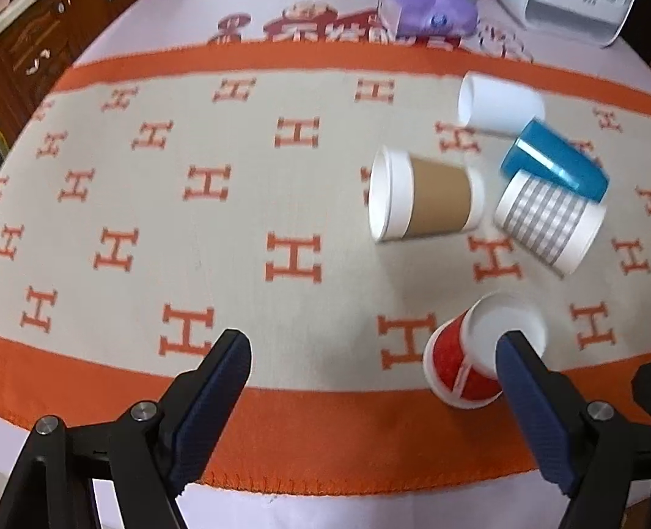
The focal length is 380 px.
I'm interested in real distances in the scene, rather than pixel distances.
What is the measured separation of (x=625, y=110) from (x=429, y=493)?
61.8 cm

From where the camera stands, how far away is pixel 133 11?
593mm

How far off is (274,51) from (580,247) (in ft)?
1.52

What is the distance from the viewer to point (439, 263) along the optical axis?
31.4 centimetres

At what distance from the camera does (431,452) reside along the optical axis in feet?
0.80

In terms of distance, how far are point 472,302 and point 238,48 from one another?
0.47m

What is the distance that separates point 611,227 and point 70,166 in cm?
64.7

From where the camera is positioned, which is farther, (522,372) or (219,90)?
(219,90)

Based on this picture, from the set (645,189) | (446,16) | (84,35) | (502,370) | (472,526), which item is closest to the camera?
(502,370)

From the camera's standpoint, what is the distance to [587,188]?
0.951ft

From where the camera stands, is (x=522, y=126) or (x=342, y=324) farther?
(x=522, y=126)

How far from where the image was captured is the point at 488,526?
212 mm

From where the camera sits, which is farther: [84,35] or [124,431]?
[84,35]

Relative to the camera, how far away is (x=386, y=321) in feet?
0.96

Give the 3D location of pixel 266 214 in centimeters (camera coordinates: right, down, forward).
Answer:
(-5.5, -4.5, 34.2)

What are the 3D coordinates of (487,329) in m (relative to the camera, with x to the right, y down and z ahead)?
(0.096, 0.041, 0.209)

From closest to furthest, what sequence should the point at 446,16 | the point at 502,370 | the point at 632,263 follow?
the point at 502,370, the point at 632,263, the point at 446,16

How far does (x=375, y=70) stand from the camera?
44.6cm

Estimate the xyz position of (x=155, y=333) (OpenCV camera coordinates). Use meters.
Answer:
(-0.144, 0.059, 0.290)

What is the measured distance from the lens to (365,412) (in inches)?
10.26

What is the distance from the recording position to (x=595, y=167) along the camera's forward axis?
293mm

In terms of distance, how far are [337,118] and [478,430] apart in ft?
1.13

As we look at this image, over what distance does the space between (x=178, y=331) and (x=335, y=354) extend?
129mm
